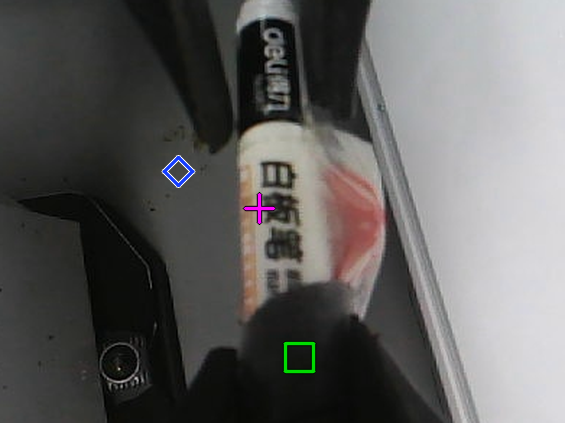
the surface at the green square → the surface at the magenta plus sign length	3 cm
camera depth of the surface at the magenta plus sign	13 cm
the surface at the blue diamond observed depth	108 cm
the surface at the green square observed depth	11 cm
